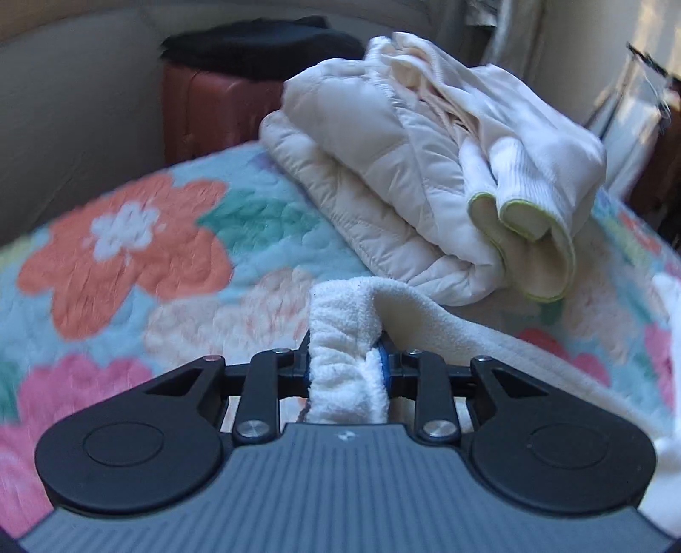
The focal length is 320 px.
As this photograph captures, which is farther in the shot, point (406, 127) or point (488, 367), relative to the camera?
point (406, 127)

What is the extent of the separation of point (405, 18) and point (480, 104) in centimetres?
87.1

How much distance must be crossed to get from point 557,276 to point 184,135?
0.555 m

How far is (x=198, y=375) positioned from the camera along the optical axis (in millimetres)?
87

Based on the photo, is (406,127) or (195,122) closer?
(406,127)

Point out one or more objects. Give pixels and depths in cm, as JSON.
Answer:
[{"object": "fleece", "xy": [341, 323], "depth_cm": 11.9}, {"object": "quilt", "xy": [128, 255], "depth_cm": 19.7}]

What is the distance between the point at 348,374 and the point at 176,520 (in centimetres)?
7.3

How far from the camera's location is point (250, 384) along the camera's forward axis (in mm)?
81

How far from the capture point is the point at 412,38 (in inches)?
10.60

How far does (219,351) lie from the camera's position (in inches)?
6.69

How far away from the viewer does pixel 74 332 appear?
146 millimetres

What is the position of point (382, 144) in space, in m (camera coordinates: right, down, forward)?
(0.031, -0.101, 0.237)

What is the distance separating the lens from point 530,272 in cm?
18.8

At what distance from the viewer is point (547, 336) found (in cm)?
22.0

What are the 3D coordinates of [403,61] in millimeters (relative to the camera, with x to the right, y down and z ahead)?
(57, -201, 252)

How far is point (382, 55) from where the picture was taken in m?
0.274

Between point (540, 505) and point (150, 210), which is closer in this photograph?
point (540, 505)

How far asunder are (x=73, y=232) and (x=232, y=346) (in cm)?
18.0
